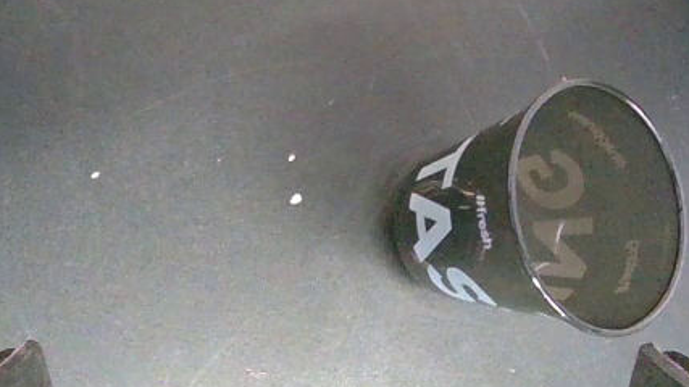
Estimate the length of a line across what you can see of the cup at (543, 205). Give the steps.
Actual size ≈ 8.6 cm
Opposite edges: (517, 311), (574, 81)
Size in pixels = √((574 - 517)² + (311 - 81)²) = 237 px
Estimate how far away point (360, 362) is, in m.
0.268
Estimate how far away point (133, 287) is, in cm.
22.9
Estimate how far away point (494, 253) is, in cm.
21.7
